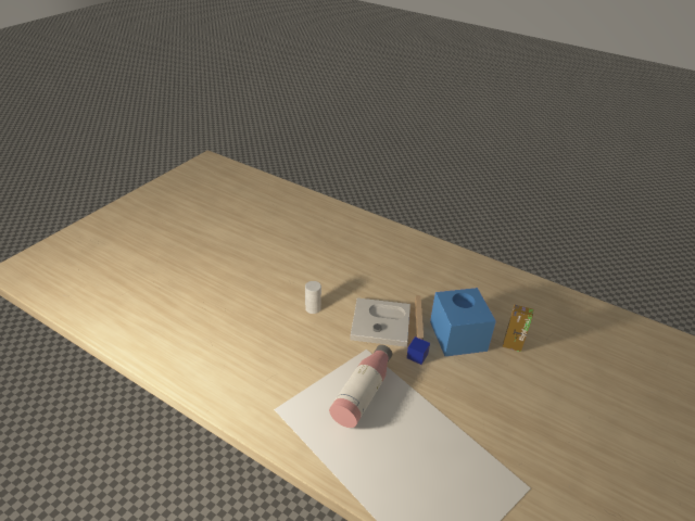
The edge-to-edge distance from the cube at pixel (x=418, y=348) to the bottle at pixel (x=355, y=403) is 31 millimeters.
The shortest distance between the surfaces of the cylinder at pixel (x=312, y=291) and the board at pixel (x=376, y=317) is 66 millimeters.
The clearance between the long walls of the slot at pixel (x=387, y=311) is 36 millimeters.
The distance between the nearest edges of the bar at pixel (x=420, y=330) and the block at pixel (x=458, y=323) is 18 millimeters.
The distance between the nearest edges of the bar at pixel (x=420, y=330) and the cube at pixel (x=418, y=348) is 11 millimeters.
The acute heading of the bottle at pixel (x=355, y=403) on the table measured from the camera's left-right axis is 62 deg.
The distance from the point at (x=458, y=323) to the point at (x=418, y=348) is 82 millimeters.
